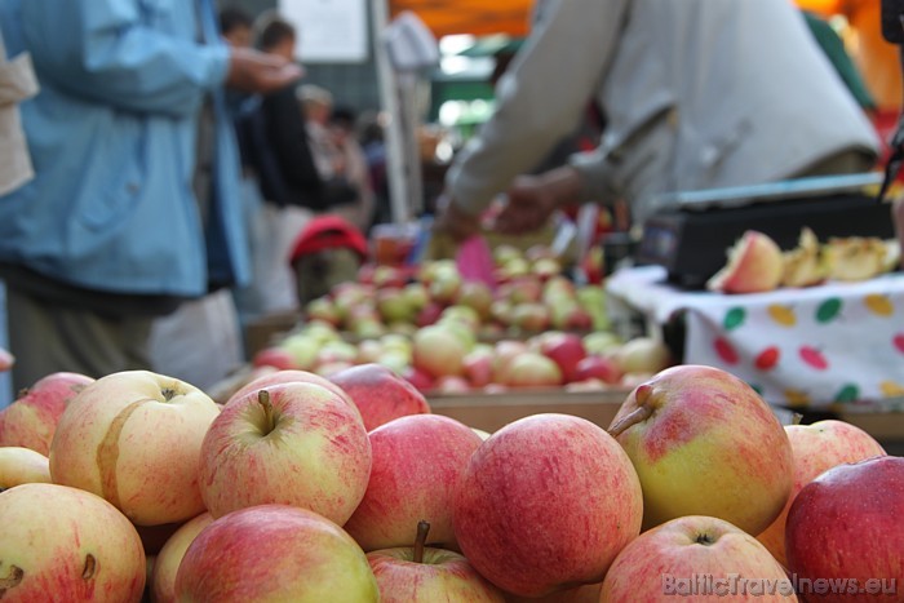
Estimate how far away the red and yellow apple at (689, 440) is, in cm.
76.2
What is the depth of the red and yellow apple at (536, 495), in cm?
69.7
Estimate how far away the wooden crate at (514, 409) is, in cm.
172.9
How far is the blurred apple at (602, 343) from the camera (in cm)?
265.0
